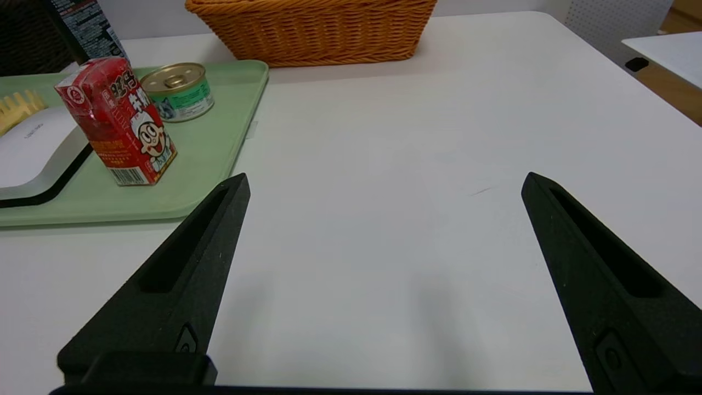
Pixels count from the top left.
(1) does pixel 415,173 sit further than 400 millimeters away from the lens
Solution: No.
(2) Find the distance between pixel 228,83 and the camera. A rough figure will do.
Solution: 423 millimeters.
(3) Which is closer to the camera if you compare pixel 54,323 and pixel 258,136?
Solution: Pixel 54,323.
(4) How far does the camera sit from pixel 650,180? A rough figure will do.
Solution: 256 millimeters.
(5) How far into the scene is pixel 613,42, counting from the camera? A rough figure will do.
Solution: 1373 millimeters.
(6) How far into the scene is pixel 201,366, counting from the camera? A rough figure will do.
Solution: 62 millimeters.
